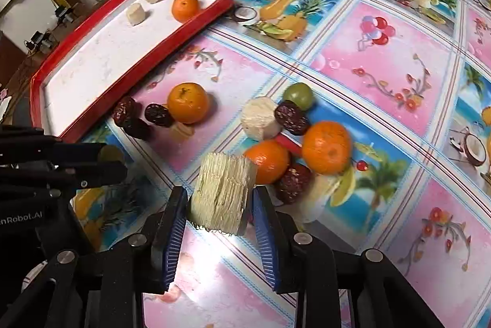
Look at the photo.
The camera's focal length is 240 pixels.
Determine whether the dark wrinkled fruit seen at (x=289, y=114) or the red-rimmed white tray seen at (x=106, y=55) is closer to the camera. The dark wrinkled fruit is closer.
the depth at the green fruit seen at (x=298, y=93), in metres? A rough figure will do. Depth: 0.18 metres.
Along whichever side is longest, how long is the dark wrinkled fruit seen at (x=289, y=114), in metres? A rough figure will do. That's around 0.03 metres.
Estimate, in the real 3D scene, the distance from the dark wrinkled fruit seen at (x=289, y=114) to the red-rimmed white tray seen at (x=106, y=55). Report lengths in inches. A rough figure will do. 11 inches
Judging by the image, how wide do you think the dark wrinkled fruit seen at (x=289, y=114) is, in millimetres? That'd be about 17 millimetres.
